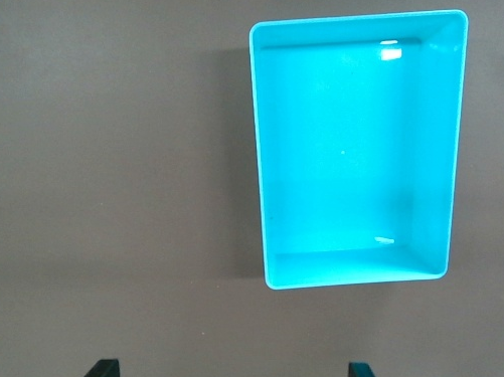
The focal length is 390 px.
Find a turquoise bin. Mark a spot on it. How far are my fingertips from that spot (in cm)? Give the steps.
Where the fingertips would meet: at (237, 370), depth: about 16.4 cm
Turquoise bin: at (357, 93), depth: about 54.0 cm
Forward = object depth - fingertip depth = 54.0 - 16.4 = 37.6 cm
Right of the fingertips: about 14.3 cm
Down from the fingertips: about -24.8 cm
Total distance = sqrt(forward^2 + right^2 + down^2) = sqrt(37.6^2 + 14.3^2 + (-24.8)^2) = 47.3 cm
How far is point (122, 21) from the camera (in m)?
0.511
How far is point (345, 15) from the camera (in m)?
0.512
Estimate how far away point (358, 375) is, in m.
0.134
